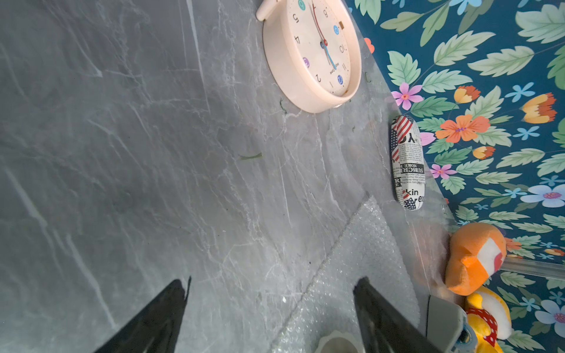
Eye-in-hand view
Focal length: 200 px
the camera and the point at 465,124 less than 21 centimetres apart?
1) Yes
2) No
2)

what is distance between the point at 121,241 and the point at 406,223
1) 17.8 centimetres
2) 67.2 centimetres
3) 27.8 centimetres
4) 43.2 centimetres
4)

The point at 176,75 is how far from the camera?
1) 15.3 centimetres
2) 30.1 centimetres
1)

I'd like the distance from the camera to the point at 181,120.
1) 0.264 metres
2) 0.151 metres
2)

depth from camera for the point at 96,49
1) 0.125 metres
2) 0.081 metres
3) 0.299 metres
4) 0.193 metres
1)

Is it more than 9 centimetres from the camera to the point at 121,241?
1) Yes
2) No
1)

